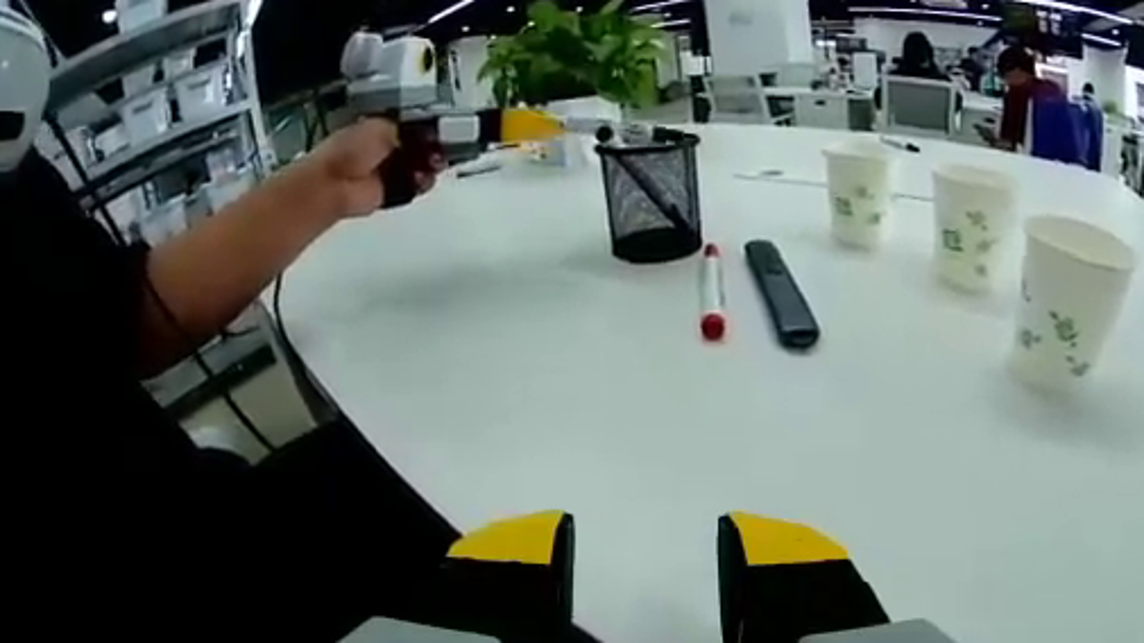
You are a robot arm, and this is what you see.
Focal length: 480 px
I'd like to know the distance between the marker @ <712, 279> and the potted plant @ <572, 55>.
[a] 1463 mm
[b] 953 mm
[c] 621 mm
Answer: c
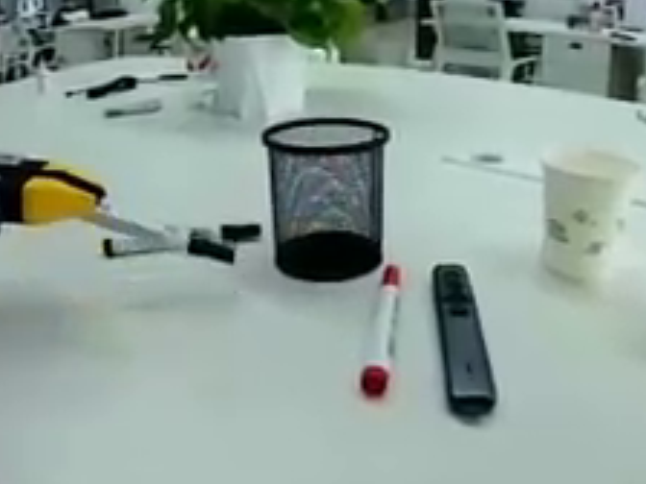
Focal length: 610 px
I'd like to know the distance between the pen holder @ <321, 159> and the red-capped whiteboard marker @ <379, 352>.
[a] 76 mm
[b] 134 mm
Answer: b
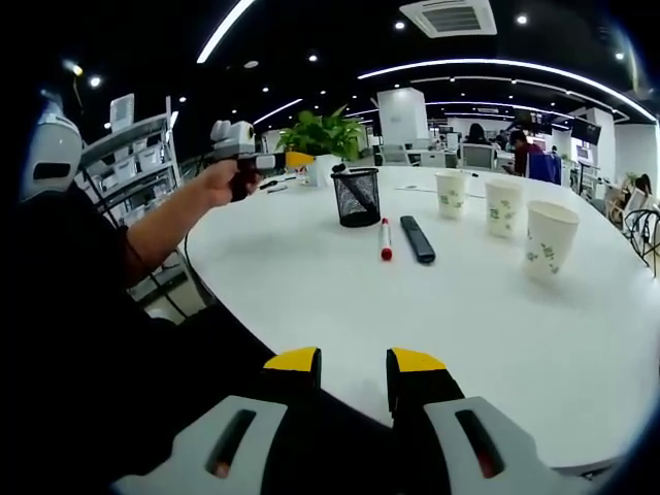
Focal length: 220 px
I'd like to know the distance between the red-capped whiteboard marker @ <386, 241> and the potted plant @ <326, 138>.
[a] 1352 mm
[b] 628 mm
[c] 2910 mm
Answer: b
